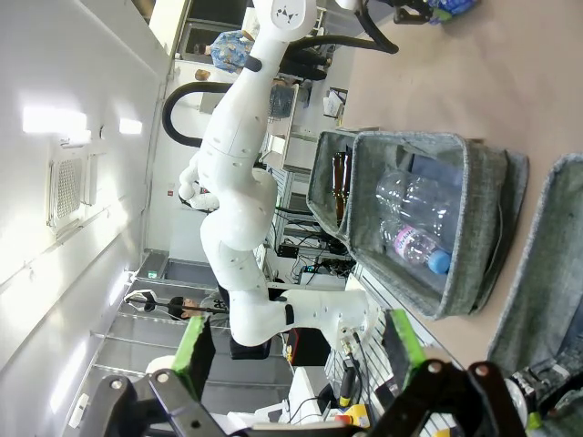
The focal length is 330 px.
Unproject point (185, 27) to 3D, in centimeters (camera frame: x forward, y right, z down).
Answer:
(482.4, -185.8, -344.0)

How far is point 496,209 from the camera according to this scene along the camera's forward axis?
317 millimetres

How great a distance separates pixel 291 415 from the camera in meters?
1.046

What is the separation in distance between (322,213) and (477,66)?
0.543 m

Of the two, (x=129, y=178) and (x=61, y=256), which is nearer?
(x=61, y=256)

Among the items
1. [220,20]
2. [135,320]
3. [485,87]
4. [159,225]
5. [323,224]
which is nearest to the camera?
[485,87]

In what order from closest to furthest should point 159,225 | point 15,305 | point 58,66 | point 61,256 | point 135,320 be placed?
1. point 15,305
2. point 58,66
3. point 61,256
4. point 135,320
5. point 159,225

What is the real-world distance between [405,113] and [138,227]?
207.27 inches

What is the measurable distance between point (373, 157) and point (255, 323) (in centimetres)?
50.3

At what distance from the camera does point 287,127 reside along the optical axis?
2139mm

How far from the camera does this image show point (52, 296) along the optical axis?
2.297m

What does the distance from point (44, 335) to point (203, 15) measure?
209.50 inches

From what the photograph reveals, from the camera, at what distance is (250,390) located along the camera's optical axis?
3565mm

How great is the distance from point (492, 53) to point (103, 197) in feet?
12.948

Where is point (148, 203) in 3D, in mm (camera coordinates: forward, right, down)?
(5535, -2591, -367)

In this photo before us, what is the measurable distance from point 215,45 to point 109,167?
205.6 cm

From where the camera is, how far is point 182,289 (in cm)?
507.4

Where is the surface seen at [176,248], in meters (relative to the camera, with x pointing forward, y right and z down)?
(5.797, -2.128, 0.467)

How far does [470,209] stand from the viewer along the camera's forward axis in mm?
307

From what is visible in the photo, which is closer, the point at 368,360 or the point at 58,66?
the point at 368,360

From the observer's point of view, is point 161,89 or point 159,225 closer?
point 161,89

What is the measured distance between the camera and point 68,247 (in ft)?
8.594

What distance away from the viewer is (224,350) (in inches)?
154.88
